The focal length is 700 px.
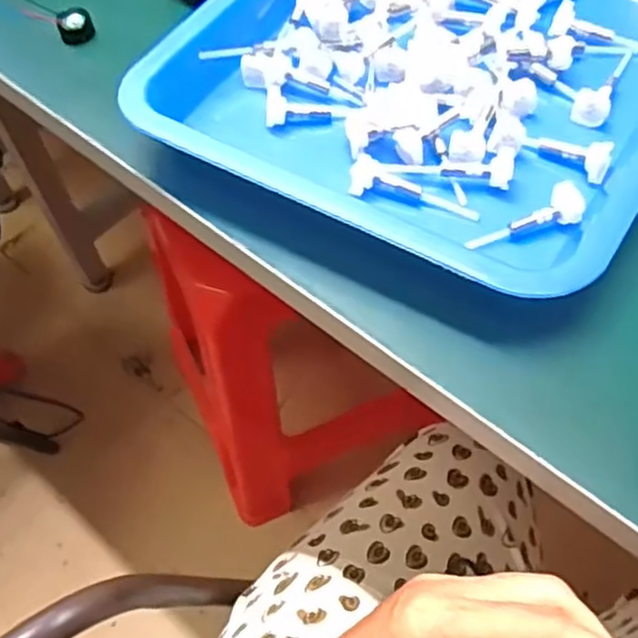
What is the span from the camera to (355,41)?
1.378 feet

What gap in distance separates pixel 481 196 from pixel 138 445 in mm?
931

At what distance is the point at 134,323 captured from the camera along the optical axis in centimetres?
125.1

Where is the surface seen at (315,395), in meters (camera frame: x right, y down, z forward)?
(-0.005, 0.129, 1.128)

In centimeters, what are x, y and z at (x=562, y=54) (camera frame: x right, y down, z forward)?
(13.3, -14.2, 39.9)

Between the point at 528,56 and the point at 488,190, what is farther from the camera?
the point at 528,56

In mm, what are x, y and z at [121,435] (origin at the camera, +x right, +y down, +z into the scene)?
(-335, 202, 1172)

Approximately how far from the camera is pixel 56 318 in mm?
1308

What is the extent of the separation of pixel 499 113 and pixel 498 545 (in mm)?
314

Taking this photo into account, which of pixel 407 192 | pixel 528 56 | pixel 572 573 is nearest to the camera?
pixel 407 192

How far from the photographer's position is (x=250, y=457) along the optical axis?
893 millimetres

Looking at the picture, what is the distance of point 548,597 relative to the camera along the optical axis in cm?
24.3

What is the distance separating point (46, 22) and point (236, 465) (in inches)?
23.09

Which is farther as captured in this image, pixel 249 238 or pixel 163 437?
pixel 163 437

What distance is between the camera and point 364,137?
0.370 metres

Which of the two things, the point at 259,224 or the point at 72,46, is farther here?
the point at 72,46

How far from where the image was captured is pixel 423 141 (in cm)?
37.1

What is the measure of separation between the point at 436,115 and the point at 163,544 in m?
0.914

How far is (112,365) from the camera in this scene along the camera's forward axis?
47.99 inches

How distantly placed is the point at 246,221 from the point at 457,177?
0.359 feet

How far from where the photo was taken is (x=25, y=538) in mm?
1064

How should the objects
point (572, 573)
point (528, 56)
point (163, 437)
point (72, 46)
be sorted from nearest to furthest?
point (528, 56) → point (72, 46) → point (572, 573) → point (163, 437)

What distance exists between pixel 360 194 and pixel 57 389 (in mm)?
998
